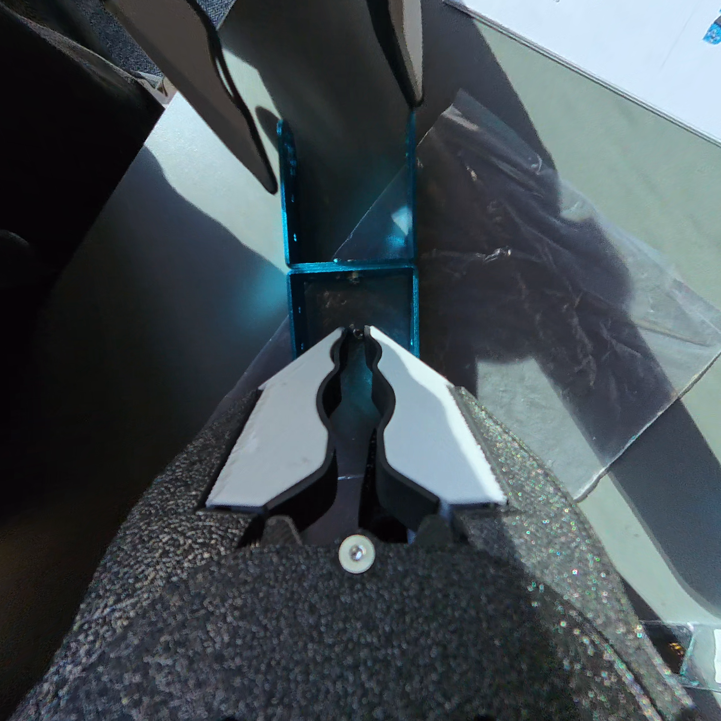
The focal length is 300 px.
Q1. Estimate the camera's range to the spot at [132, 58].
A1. Its depth is about 76.7 cm.

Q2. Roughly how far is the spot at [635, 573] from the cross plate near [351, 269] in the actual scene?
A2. It comes to 21.8 cm.

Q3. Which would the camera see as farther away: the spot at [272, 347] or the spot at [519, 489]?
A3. The spot at [272, 347], by depth.

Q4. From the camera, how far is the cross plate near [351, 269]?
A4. The depth is 13.1 cm.

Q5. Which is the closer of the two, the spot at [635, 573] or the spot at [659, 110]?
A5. The spot at [659, 110], I think.

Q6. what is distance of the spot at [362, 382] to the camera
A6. It's 15.8 cm away.

